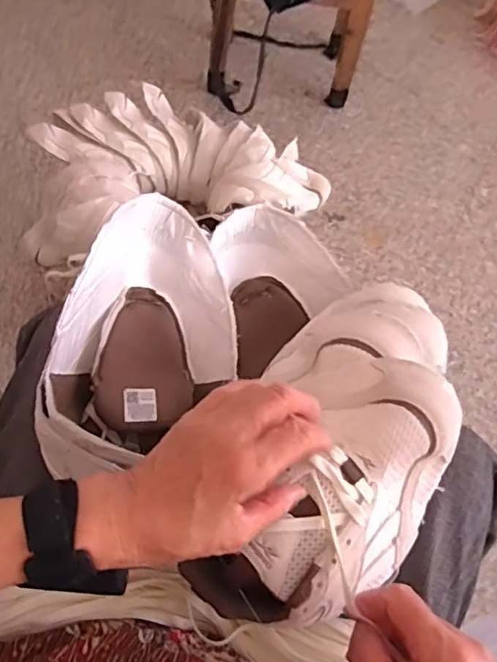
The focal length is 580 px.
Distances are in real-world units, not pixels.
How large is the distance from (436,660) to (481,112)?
1.410m

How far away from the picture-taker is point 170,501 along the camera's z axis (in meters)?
0.312

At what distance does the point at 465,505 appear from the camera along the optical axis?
0.464m

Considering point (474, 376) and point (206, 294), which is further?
point (474, 376)

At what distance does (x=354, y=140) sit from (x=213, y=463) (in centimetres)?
116.4

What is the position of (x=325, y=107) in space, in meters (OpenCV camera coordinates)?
(0.163, -0.486, 1.404)

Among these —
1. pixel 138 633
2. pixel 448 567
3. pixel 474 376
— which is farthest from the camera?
pixel 474 376

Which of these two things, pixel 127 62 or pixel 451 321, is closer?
pixel 451 321

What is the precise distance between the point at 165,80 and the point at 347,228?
0.533 meters

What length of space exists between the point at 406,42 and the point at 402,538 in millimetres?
1433

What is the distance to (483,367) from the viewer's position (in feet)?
3.651

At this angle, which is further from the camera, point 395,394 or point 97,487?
point 395,394

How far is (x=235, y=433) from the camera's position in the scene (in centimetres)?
32.6

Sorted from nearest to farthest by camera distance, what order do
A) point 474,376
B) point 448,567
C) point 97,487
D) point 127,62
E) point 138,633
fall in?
1. point 97,487
2. point 138,633
3. point 448,567
4. point 474,376
5. point 127,62

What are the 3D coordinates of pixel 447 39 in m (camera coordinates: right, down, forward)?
(0.473, -0.696, 1.593)

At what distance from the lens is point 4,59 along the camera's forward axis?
1.330m

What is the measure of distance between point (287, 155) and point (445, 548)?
28.83 inches

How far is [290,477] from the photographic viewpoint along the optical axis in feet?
1.232

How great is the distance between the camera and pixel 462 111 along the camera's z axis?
1.428m

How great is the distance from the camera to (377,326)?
1.394 ft

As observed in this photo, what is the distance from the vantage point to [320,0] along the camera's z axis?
1207mm

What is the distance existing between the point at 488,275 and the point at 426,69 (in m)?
0.577

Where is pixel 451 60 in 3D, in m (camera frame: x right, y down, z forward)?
(0.468, -0.626, 1.543)
